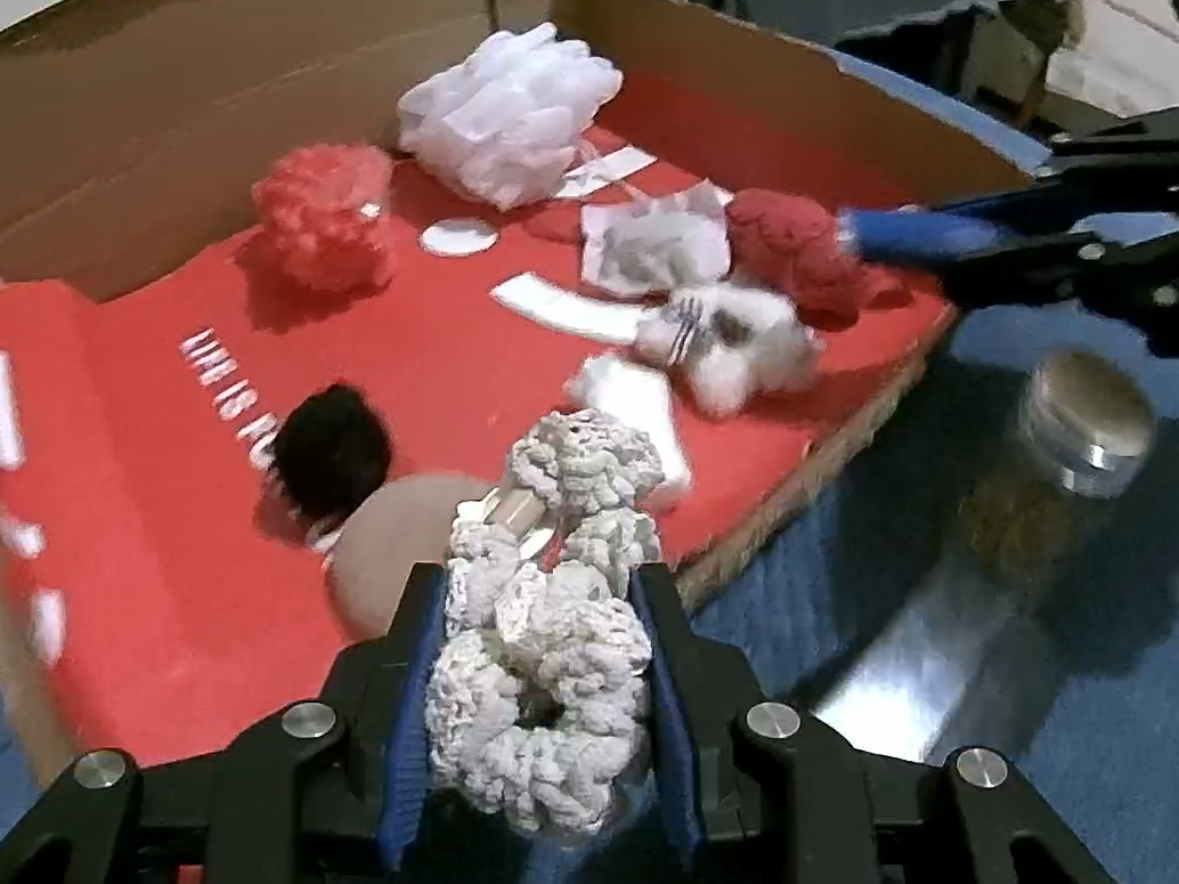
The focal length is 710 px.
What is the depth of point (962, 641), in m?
0.170
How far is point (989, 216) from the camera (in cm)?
18.5
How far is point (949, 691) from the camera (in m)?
0.160
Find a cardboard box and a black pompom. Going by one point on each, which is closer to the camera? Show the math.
Cardboard box: pixel (114, 128), depth ≈ 23.3 cm
Black pompom: pixel (328, 447), depth ≈ 18.5 cm
Depths: 18.5 < 23.3
Answer: black pompom
